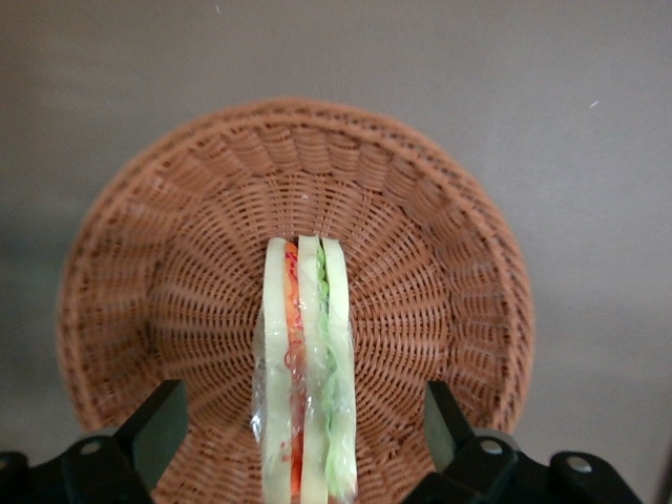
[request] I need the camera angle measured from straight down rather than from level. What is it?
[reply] Roughly 6°
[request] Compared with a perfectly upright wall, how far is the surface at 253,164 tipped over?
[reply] Roughly 28°
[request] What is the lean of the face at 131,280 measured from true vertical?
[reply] Roughly 31°
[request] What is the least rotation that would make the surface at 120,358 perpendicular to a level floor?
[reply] Roughly 31°
